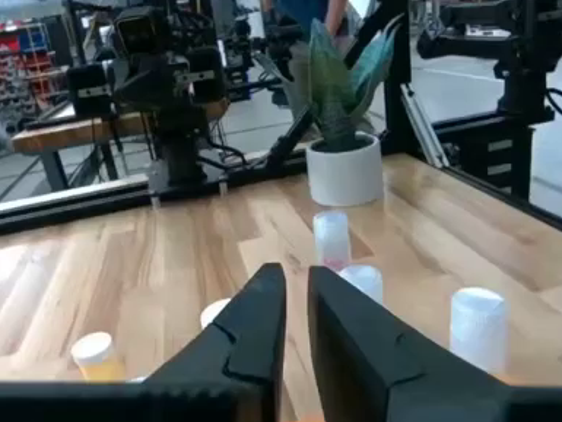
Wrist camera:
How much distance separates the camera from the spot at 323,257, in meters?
~0.472 m
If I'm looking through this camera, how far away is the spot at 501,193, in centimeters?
~60.1 cm
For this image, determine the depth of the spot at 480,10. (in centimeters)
~79.9 cm
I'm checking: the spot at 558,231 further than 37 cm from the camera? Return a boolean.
true
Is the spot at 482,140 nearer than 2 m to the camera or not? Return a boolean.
true
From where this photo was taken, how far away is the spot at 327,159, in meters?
~0.619 m
